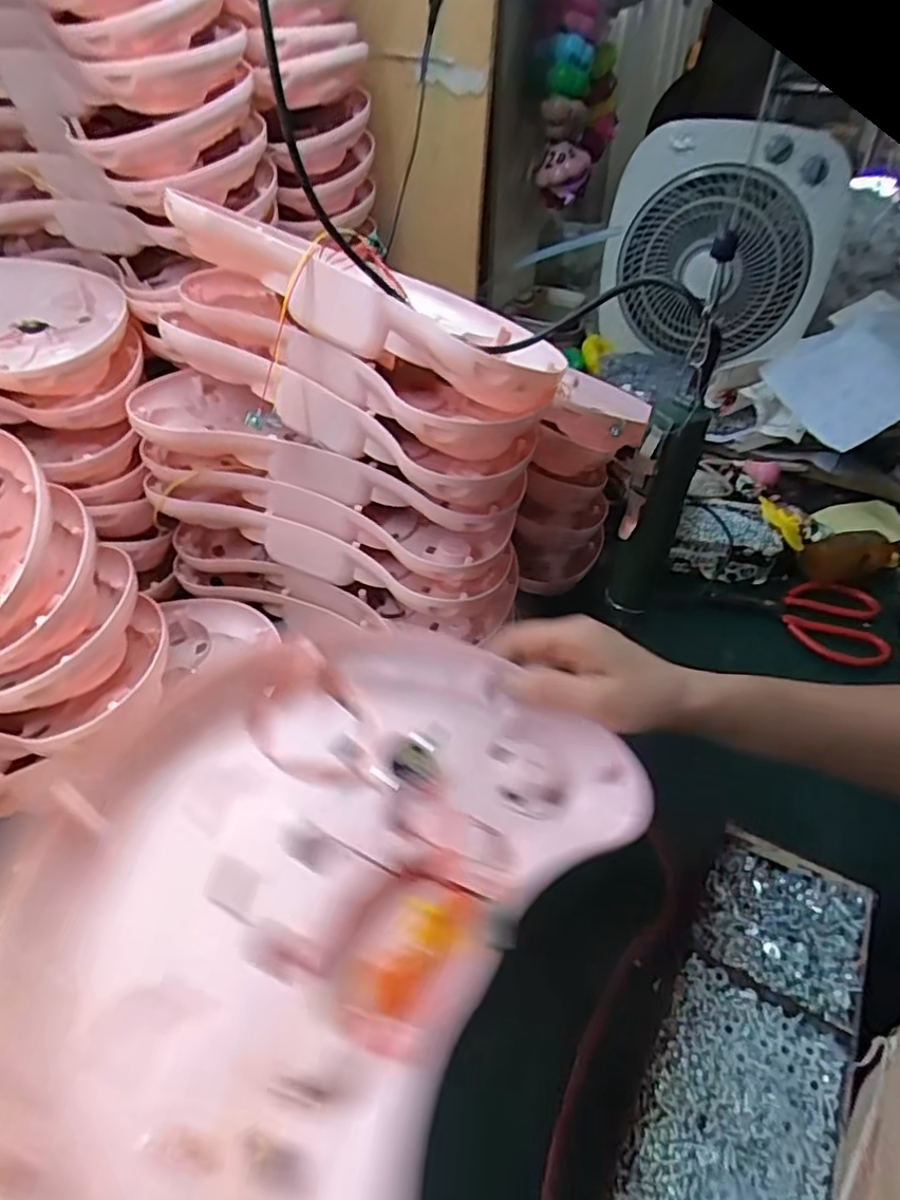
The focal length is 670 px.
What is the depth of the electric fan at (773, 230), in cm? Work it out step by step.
Edges: (604, 246), (840, 246)
Actual span ≈ 35.7 cm
Span in pixels = 840 − 604 = 236 px
Distance = focal length × actual span ÷ span in pixels = 670 × 35.7 ÷ 236 = 101.4 cm
